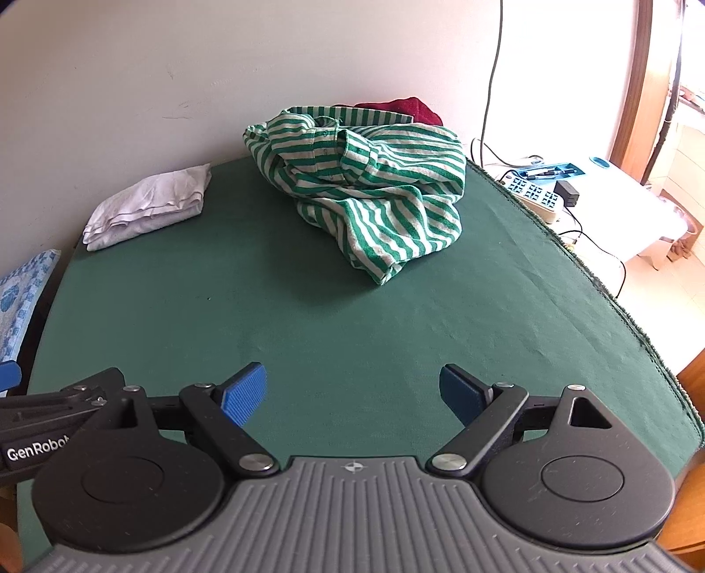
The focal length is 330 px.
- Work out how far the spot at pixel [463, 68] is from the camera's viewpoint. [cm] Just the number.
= 61.3
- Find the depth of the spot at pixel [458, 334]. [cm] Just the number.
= 30.4
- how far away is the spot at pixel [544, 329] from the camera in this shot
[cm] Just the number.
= 29.8
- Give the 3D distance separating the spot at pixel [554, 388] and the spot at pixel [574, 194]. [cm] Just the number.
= 61.4
